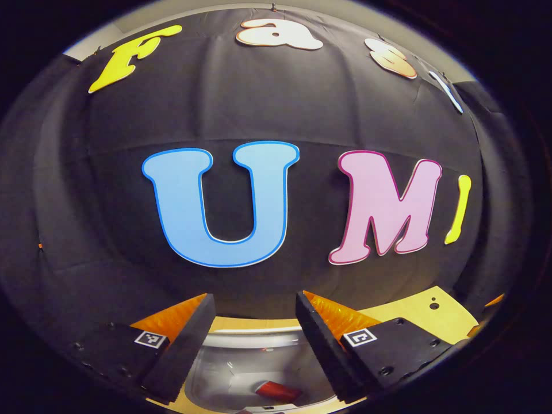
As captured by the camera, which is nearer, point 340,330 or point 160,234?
point 340,330

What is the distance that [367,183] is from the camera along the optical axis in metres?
0.384

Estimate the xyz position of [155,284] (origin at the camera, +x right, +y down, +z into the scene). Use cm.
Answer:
(-36.5, 27.4, 43.1)

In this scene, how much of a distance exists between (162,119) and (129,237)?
0.360 meters

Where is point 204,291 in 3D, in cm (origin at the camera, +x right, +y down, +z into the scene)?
(-19.7, 27.5, 44.3)

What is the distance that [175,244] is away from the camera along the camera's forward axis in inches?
15.09

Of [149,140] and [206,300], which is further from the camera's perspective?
[149,140]

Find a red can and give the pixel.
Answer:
(278,391)

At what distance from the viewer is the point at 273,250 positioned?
16.05 inches

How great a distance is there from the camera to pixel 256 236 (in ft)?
1.300

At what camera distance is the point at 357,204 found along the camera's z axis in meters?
0.394

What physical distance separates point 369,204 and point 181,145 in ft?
1.458

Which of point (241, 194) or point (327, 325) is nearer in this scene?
point (327, 325)

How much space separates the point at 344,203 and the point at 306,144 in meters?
0.168

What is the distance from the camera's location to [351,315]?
3.58 inches

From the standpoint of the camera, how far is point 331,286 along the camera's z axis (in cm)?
45.8

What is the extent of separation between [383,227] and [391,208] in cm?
5.8

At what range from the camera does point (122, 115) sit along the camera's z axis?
282mm
